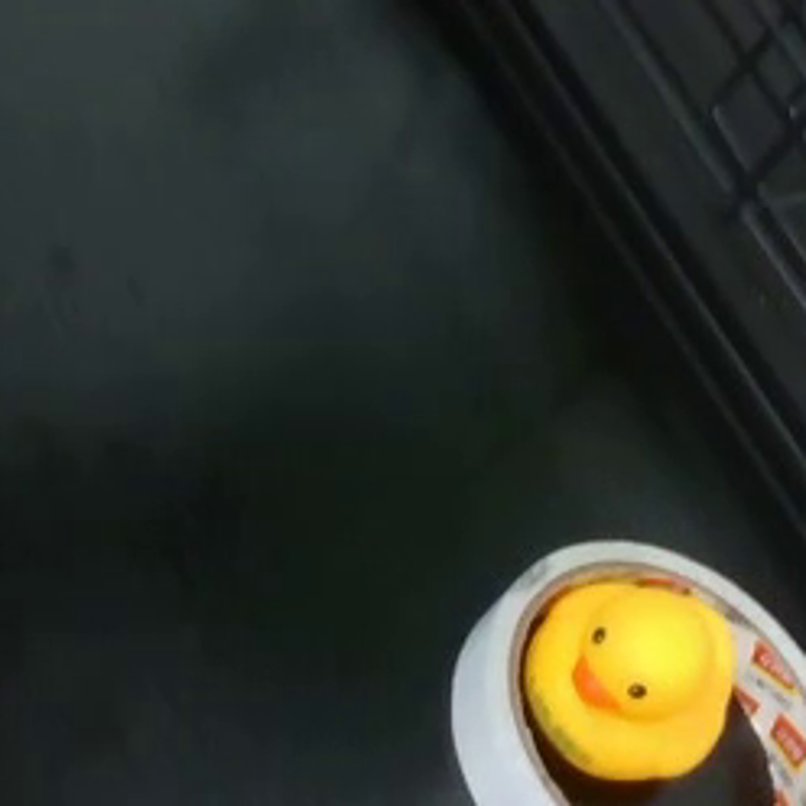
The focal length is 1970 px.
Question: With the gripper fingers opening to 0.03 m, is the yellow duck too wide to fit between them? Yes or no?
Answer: yes

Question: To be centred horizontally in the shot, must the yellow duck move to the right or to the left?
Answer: left

